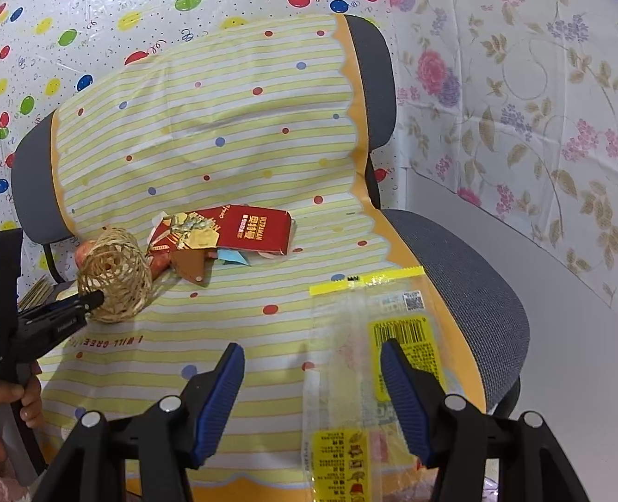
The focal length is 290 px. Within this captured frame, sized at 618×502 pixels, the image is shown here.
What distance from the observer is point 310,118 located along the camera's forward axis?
0.396m

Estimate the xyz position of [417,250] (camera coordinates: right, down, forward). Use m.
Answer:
(0.123, -0.003, 0.308)

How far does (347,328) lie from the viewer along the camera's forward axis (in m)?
0.221

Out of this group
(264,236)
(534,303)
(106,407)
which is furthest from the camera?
(534,303)

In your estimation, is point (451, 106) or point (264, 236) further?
point (451, 106)

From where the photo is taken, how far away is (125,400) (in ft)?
0.597

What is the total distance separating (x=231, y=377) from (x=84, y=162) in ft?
1.640

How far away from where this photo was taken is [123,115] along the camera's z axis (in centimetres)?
34.9

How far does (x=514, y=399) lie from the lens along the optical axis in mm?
185

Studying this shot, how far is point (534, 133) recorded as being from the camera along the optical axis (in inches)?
12.41

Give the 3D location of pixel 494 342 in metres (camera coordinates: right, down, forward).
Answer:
(0.150, 0.070, 0.186)

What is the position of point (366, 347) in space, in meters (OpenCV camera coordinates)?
(0.042, 0.069, 0.196)

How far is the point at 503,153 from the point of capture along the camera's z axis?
1.313ft

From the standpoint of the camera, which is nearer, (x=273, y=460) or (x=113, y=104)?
(x=273, y=460)

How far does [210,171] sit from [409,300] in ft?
1.131

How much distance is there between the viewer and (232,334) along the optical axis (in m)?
0.242

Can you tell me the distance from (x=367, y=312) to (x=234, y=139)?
0.323m

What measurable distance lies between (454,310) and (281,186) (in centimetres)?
32.3

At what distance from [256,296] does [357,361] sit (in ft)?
0.442

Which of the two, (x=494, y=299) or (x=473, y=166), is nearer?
(x=494, y=299)

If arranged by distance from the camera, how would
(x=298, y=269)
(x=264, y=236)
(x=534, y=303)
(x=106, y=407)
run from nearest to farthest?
(x=106, y=407) < (x=298, y=269) < (x=264, y=236) < (x=534, y=303)

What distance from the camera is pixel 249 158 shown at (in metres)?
0.415

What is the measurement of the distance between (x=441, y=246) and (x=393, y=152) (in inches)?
19.37
